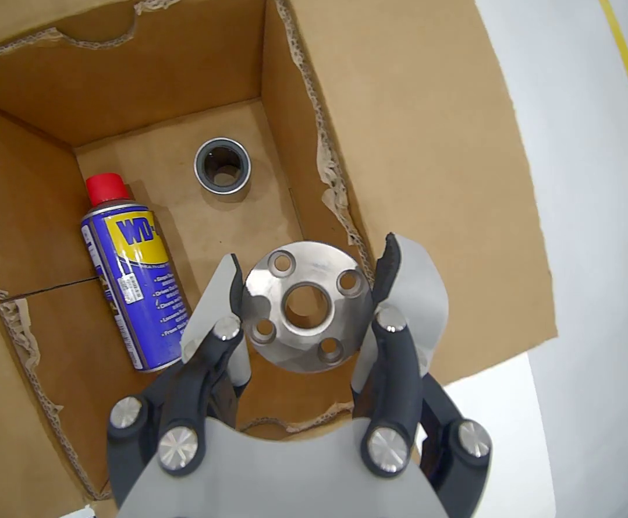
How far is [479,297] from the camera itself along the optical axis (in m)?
0.199

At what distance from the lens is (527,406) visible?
423 millimetres

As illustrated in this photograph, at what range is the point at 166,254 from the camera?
0.274 metres

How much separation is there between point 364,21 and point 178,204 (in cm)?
24.5

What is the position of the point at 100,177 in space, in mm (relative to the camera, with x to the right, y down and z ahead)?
(-203, -76, 242)

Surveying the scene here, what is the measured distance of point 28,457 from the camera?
0.486ft

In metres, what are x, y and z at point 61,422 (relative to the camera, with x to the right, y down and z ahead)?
(-0.165, 0.107, 0.160)

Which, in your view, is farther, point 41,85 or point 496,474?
point 496,474

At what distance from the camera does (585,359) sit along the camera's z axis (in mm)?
459

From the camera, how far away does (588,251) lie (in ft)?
1.493

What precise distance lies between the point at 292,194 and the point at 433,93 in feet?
0.594

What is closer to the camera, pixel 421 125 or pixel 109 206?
pixel 421 125

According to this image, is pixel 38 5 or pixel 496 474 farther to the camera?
pixel 496 474

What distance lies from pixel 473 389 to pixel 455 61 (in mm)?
408

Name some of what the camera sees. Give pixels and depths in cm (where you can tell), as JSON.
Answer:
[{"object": "spray can", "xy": [131, 281], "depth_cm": 23.9}, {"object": "ring", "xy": [223, 166]}, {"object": "round steel flange", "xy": [306, 305]}, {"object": "box", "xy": [398, 107], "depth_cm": 18.1}]

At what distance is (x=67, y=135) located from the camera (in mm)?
248

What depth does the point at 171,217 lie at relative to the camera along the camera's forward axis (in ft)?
0.987

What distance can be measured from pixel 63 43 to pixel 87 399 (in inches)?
9.79
